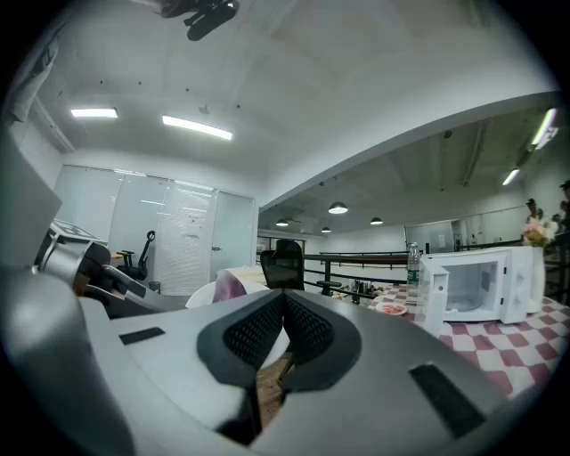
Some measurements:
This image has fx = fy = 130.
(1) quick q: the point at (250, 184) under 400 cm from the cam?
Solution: Yes
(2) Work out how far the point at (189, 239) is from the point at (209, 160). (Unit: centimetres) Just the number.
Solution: 182.9
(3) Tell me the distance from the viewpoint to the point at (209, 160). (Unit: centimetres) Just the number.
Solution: 270.9
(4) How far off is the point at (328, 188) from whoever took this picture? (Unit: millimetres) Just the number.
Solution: 3997
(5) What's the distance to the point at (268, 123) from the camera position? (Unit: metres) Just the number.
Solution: 2.261
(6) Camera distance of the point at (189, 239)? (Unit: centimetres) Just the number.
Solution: 241.7
